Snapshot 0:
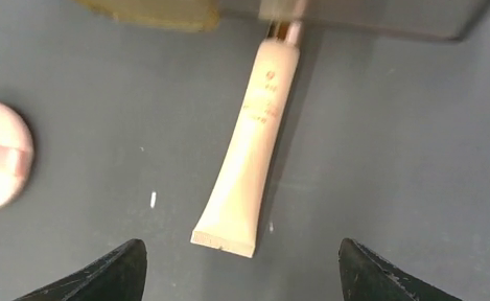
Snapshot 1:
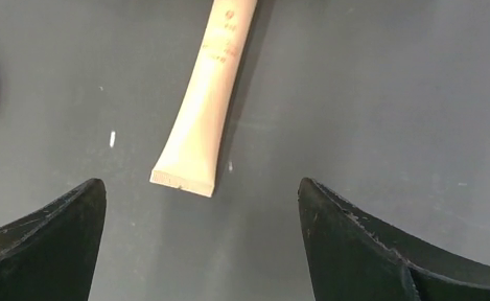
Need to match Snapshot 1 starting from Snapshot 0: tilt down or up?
down
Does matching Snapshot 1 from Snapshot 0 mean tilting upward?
no
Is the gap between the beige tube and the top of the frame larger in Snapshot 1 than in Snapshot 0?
no
